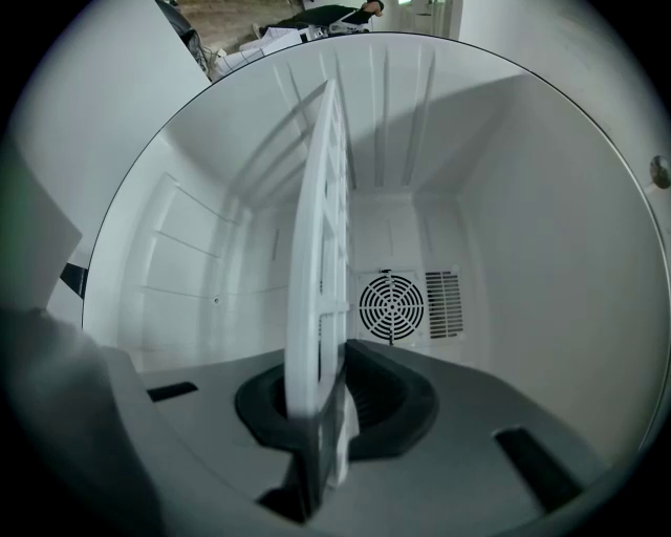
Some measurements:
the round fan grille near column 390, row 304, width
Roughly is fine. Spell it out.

Eighty-three millimetres

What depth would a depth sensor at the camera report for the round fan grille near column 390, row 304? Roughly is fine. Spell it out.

One hundred ninety-one millimetres

